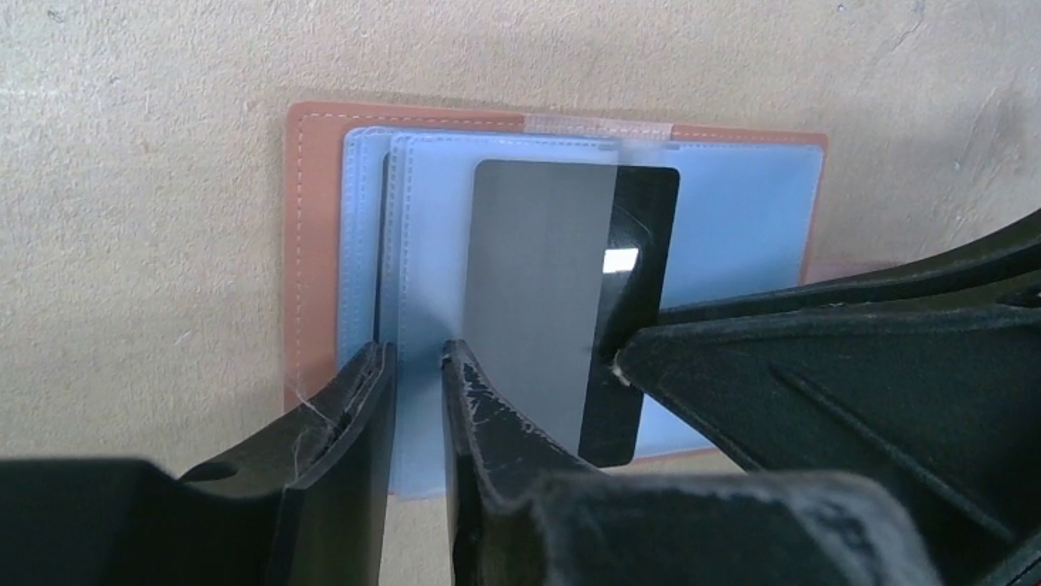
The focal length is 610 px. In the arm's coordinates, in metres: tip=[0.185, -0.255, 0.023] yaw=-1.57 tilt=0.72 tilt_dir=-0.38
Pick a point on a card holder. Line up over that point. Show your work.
Card holder: at (314, 260)
Going straight down, the gripper lands at: (411, 347)
Error right in the picture ≈ -0.023 m
Error up in the picture ≈ 0.023 m
Picture right, in the arm's axes = (cos(yaw), sin(yaw)) = (cos(-1.57), sin(-1.57)) = (0.001, -1.000)
Picture up, in the arm's axes = (-sin(yaw), cos(yaw)) = (1.000, 0.001)
Move = error right × picture right + error up × picture up = -0.023 × (0.001, -1.000) + 0.023 × (1.000, 0.001) = (0.023, 0.023) m
New position = tip + move = (0.185, -0.255) + (0.023, 0.023) = (0.208, -0.232) m
Length of the move = √(0.023² + 0.023²) = 0.033 m
Lined up before the move (within 0.02 m)? 0.033 ≥ 0.02, so no
